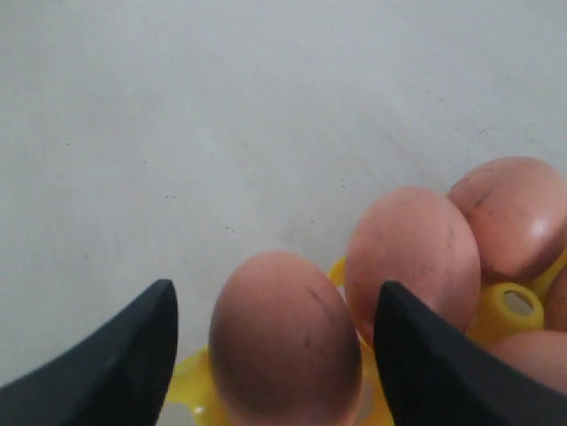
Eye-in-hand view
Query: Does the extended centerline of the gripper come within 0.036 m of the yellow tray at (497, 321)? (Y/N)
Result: N
